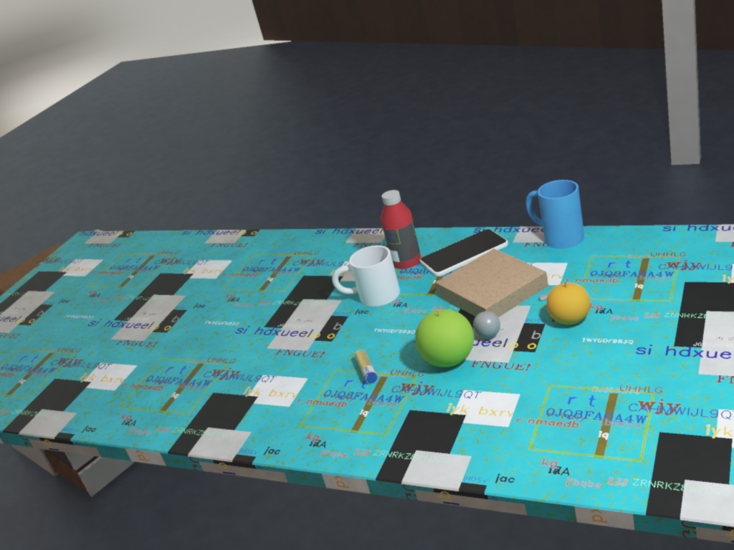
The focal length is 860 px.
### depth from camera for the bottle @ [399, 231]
Around 4.8 ft.

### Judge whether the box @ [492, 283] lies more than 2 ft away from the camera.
Yep.

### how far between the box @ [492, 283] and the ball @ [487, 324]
Around 0.4 ft.

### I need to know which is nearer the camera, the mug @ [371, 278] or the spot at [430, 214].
The mug @ [371, 278].

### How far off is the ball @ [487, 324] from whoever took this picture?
Around 4.1 ft.

